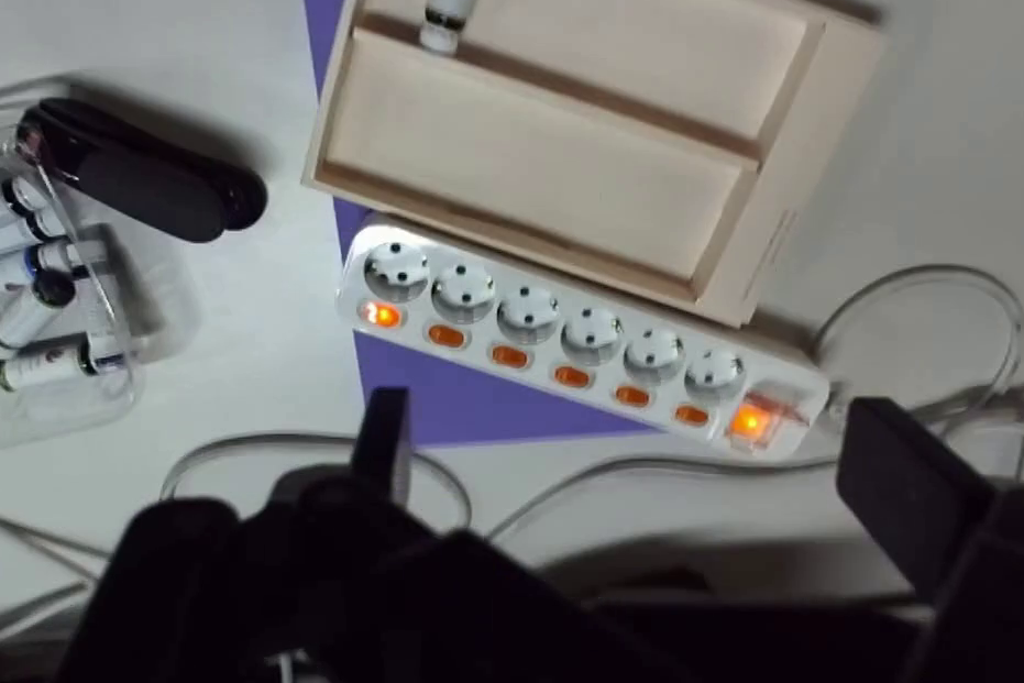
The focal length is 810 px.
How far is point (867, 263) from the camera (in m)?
0.517
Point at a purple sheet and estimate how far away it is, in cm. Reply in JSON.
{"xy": [472, 408], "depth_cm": 56.0}
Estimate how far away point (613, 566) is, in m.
0.617
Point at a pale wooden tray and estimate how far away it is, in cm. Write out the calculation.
Location: (614, 141)
Edge pixels: (343, 19), (818, 177)
Size in pixels = √((818 − 343)² + (177 − 19)²) = 501 px
Physical size ≈ 28.3 cm
Distance = focal length × physical size / size in pixels = 810 × 28.3 / 501 = 45.8 cm
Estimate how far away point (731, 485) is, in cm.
58.8
